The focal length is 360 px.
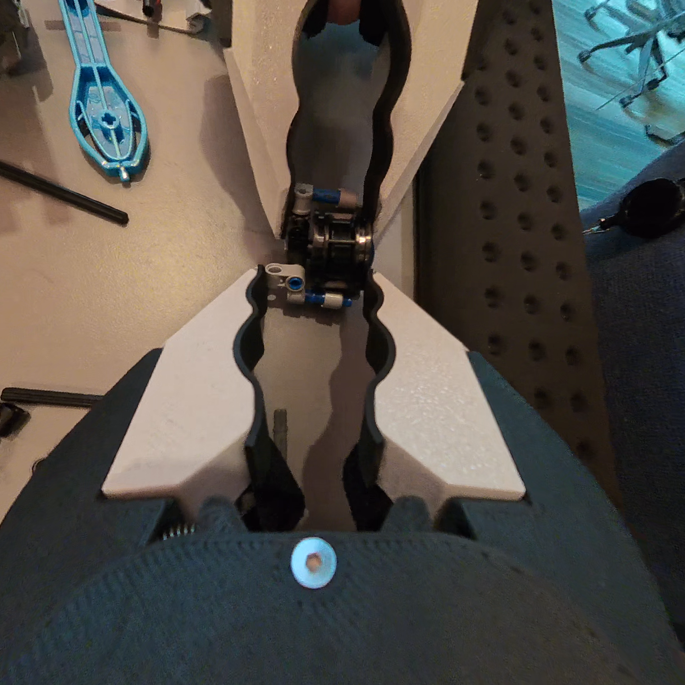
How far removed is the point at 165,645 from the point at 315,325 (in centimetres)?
12.1

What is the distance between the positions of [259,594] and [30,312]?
126 millimetres

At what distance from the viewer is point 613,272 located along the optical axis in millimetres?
208

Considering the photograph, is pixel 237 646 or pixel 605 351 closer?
pixel 237 646

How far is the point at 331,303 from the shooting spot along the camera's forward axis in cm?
14.3

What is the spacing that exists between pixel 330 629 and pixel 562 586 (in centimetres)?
3.3

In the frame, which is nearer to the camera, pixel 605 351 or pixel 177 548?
pixel 177 548

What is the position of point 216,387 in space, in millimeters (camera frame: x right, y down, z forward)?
(-29, 10, 81)

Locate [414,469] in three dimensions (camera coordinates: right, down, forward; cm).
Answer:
(1.2, 2.2, 6.9)

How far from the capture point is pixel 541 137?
19.8 cm

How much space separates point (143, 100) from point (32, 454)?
141mm

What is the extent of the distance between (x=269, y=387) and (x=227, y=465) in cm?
7.8

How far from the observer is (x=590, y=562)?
0.193ft

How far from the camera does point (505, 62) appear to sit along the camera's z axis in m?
0.194

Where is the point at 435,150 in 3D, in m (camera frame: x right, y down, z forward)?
(0.045, -0.095, 0.175)

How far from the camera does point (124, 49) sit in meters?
0.138

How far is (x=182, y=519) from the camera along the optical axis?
0.213 ft

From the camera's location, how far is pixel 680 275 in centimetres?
18.3

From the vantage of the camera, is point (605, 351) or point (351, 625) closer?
point (351, 625)

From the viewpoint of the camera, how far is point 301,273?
135 millimetres

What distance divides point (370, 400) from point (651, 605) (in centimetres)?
4.9
